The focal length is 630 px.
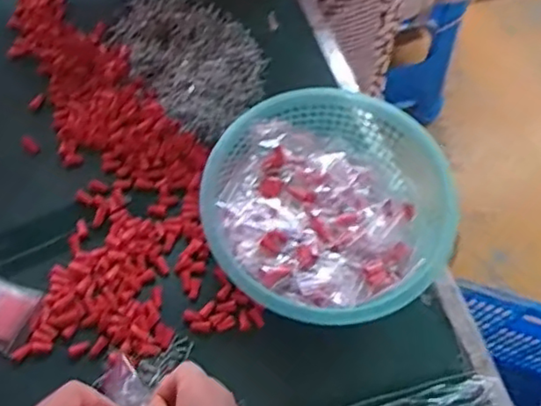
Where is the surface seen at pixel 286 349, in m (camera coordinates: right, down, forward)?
(0.019, 0.167, 0.720)

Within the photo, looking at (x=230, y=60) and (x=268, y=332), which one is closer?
(x=268, y=332)

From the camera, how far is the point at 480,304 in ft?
4.065

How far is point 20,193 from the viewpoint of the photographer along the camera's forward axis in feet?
2.568

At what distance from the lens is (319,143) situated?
0.771 m

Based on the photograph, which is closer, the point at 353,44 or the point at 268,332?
the point at 268,332

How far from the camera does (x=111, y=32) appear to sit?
2.942 ft

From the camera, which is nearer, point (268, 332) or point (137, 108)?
point (268, 332)

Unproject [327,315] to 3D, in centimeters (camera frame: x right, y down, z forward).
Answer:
(5.9, 11.7, 66.2)

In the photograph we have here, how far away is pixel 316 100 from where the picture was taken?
0.751 m

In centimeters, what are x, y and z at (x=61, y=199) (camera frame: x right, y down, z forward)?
(-26.2, -0.4, 78.2)

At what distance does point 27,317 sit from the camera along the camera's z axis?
28.09 inches

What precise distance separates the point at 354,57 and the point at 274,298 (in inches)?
27.02

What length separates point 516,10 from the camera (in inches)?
78.60

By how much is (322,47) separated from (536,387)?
94.3cm

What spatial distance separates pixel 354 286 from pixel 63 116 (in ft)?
1.455

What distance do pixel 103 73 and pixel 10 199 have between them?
0.208 metres

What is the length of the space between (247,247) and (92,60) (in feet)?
1.199

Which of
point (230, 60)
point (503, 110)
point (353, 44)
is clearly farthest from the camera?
point (503, 110)

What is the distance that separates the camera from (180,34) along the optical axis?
0.894 m

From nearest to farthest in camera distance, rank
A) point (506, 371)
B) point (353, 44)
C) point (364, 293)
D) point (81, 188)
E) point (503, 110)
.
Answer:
point (364, 293) < point (81, 188) < point (353, 44) < point (506, 371) < point (503, 110)

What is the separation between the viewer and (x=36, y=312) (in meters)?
0.715

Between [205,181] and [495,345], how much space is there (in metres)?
0.900
